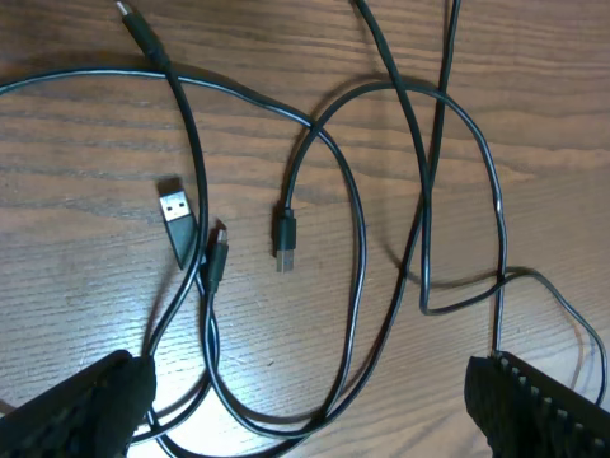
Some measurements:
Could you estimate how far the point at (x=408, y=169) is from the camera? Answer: About 10.6in.
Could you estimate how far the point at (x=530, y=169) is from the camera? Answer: About 12.6in.
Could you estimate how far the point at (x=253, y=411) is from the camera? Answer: About 9.8in.
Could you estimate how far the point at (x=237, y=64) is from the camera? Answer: About 8.3in.
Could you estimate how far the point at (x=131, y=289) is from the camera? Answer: About 8.2in.
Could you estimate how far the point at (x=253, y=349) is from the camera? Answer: About 9.5in.
